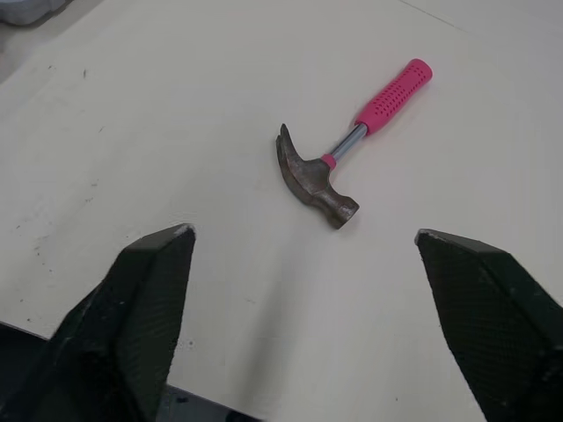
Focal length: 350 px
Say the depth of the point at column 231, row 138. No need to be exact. 9 inches
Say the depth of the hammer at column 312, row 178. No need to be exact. 8 inches
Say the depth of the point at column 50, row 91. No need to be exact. 8 inches
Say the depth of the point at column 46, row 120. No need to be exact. 8 inches
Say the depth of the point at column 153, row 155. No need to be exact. 8 inches
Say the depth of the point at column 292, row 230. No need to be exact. 8 inches
